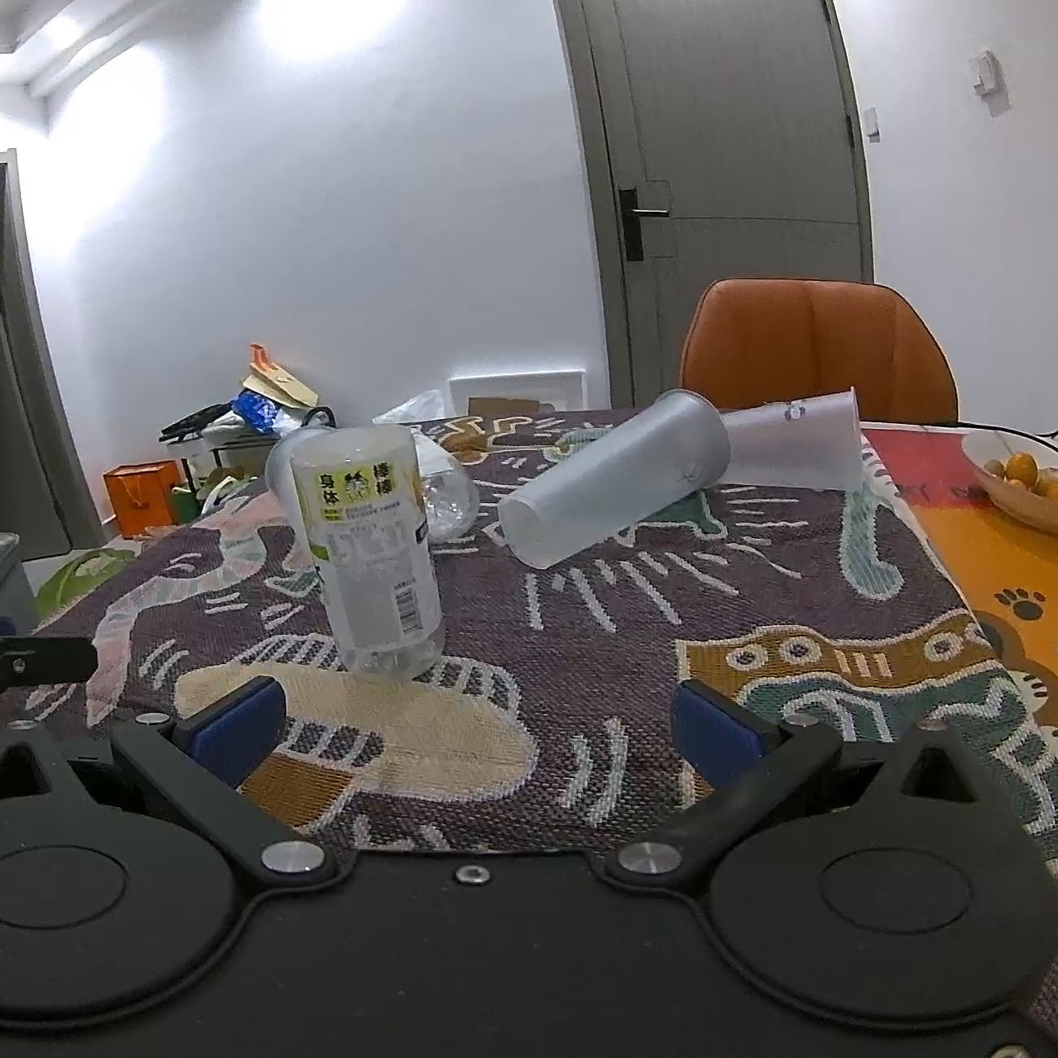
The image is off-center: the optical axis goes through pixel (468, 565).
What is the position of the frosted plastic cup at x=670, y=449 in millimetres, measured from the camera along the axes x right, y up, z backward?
(142, 64, -420)

